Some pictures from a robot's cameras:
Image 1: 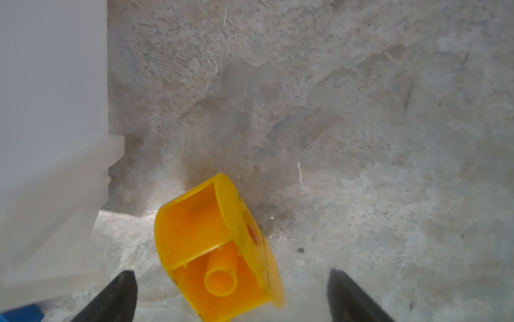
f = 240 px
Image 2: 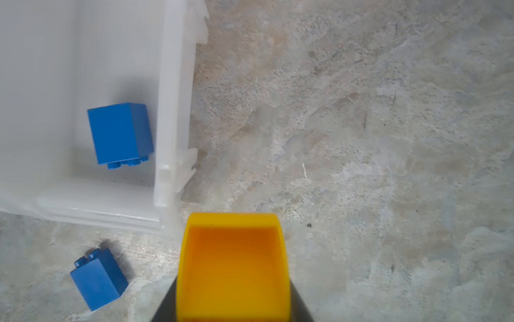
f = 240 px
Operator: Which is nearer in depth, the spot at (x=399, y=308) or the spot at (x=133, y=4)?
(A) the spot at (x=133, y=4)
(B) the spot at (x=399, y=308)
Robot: A
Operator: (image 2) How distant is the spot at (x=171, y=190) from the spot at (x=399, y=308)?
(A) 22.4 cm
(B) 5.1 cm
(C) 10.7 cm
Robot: A
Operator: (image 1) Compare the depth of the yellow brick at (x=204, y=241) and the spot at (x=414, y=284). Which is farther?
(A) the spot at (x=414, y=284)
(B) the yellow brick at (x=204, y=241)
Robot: A
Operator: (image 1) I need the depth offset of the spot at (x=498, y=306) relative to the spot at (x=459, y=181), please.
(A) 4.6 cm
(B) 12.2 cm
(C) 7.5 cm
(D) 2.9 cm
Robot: D
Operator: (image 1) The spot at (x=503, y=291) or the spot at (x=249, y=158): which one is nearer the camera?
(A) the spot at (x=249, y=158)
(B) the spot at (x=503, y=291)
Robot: A
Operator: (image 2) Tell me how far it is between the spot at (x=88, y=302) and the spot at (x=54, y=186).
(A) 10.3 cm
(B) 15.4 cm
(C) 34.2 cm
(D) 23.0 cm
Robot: A
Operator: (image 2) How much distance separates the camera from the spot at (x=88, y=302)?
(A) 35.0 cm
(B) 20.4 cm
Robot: B
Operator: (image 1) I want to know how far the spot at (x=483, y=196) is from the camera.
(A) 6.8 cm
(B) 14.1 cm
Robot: B
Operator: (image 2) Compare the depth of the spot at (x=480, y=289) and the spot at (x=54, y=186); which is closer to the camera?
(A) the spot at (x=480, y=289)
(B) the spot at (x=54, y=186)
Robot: B
